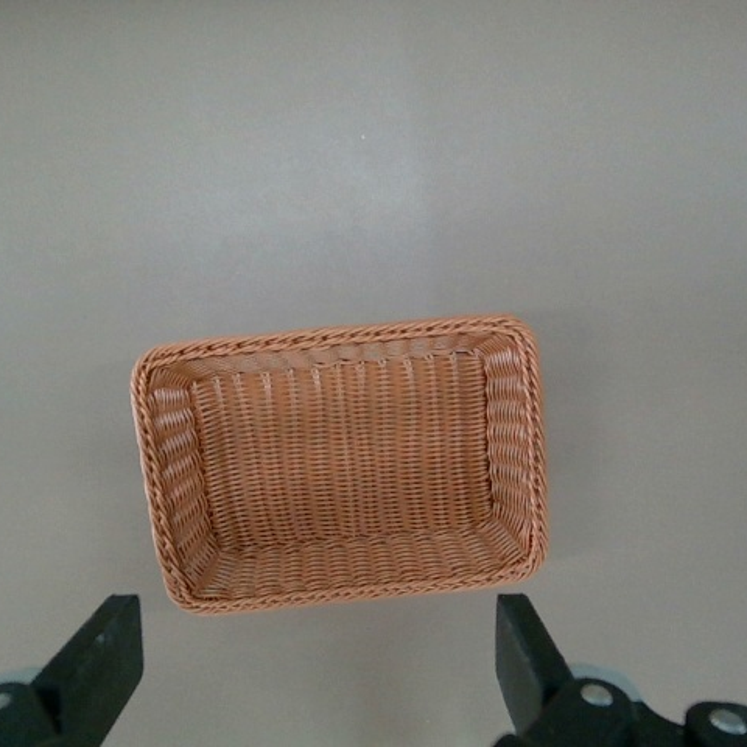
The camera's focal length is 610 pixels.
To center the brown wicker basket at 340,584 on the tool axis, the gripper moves 0.7cm to the left and 15.5cm down.
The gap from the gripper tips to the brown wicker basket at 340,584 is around 40.0cm.
